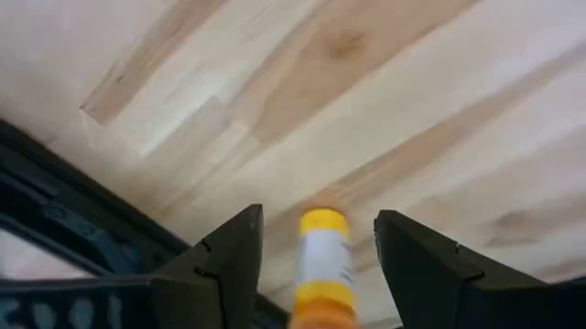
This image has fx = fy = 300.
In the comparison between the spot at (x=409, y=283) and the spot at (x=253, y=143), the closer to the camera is the spot at (x=409, y=283).
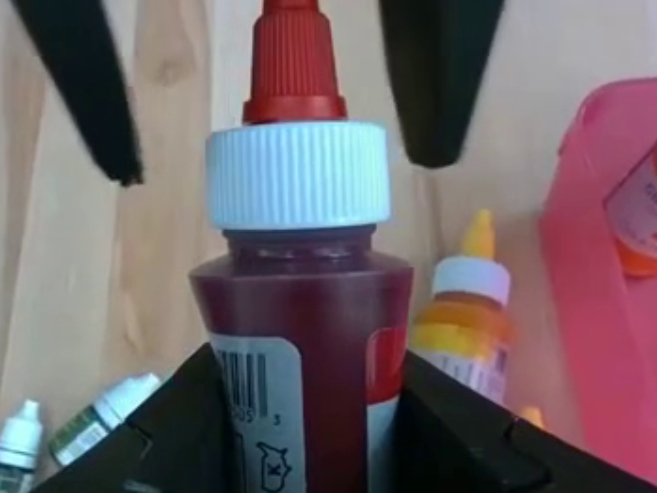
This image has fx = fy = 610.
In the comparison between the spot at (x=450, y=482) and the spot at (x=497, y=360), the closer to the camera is the spot at (x=450, y=482).
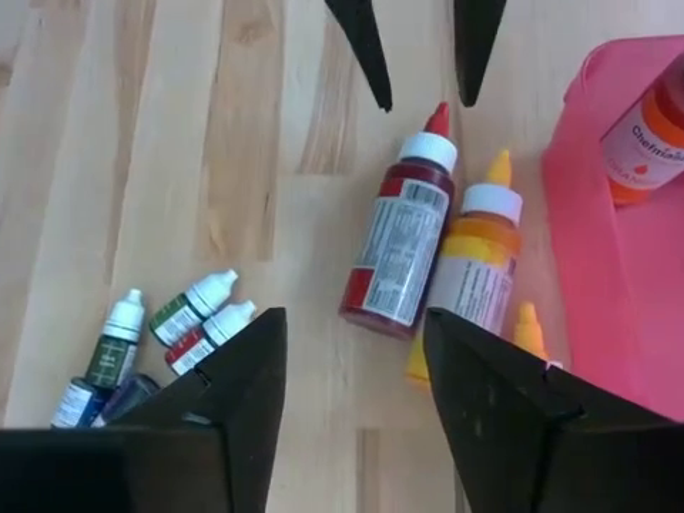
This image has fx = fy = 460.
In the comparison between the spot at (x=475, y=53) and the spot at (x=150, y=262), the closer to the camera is the spot at (x=475, y=53).
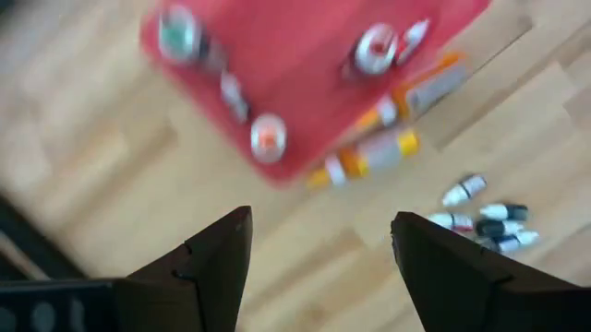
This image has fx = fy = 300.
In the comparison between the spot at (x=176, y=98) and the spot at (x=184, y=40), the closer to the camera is the spot at (x=184, y=40).
